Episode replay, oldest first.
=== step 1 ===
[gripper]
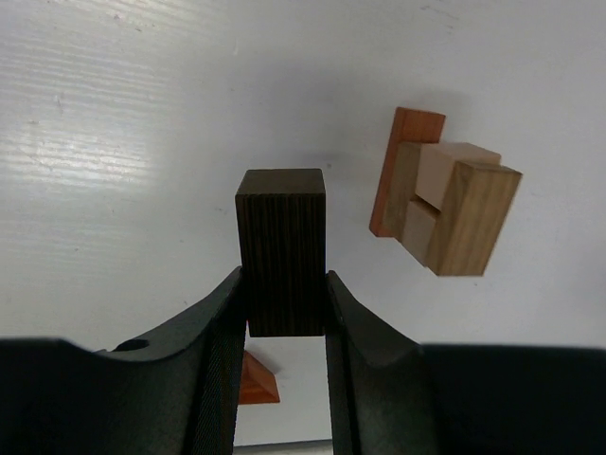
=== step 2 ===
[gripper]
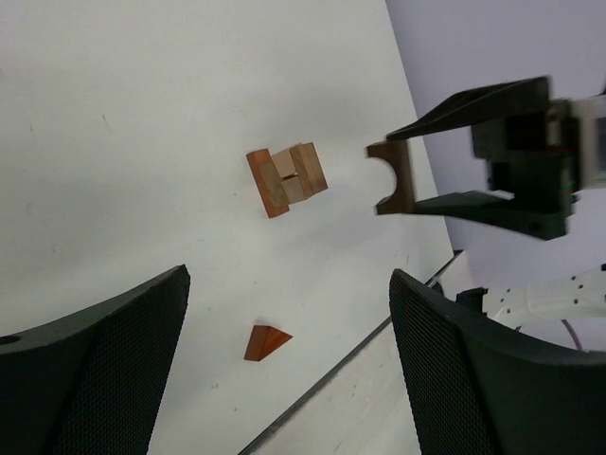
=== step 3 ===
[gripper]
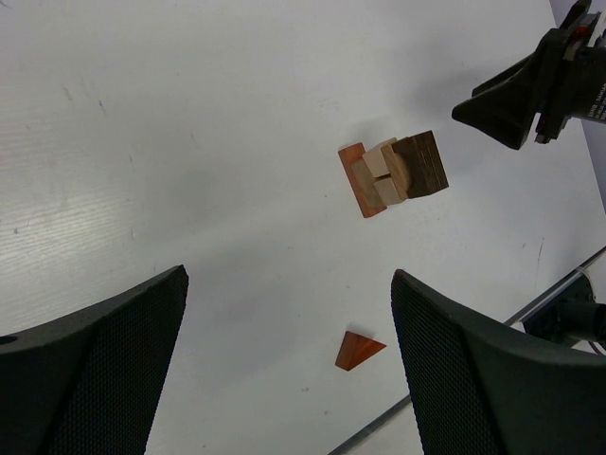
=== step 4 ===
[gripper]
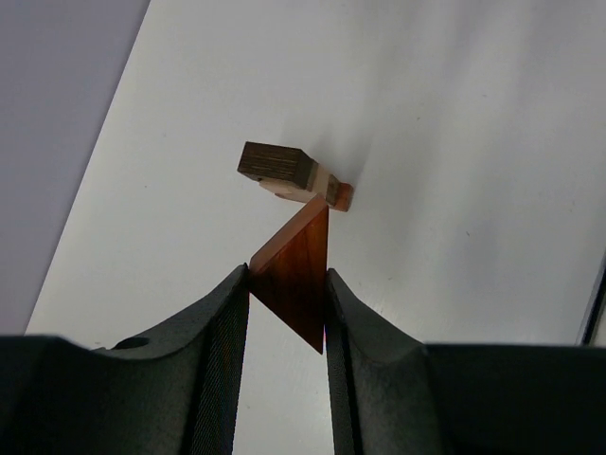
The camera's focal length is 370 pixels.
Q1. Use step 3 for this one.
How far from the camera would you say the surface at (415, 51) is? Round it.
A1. Around 0.52 m.

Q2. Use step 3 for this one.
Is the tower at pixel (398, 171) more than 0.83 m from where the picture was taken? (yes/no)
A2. no

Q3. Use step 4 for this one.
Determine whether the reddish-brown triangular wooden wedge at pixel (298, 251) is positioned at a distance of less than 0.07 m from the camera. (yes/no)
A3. no

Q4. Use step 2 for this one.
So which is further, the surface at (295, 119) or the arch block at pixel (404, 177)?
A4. It's the surface at (295, 119).

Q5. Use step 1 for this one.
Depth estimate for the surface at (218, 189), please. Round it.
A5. Maybe 0.24 m.

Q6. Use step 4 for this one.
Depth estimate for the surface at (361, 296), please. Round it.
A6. Around 0.40 m.

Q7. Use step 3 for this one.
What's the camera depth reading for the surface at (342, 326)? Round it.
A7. Roughly 0.44 m from the viewpoint.

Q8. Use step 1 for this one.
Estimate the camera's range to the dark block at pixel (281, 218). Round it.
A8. Its depth is about 0.12 m.

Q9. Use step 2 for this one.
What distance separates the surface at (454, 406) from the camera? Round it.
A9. It's 0.08 m away.

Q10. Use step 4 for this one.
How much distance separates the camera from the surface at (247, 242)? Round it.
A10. Estimated at 0.46 m.

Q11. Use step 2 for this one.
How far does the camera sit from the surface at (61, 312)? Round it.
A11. That's 0.31 m.

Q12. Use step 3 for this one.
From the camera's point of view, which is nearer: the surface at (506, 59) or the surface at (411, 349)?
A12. The surface at (411, 349).

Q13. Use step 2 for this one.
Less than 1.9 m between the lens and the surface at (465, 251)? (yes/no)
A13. yes

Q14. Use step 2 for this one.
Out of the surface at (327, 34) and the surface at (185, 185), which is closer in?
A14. The surface at (185, 185) is closest.

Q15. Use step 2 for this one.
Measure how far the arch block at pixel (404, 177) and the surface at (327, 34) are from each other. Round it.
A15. That's roughly 0.48 m.

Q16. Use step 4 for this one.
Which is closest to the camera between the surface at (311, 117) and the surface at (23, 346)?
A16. The surface at (23, 346) sits closer.

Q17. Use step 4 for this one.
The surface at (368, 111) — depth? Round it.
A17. 0.43 m from the camera.

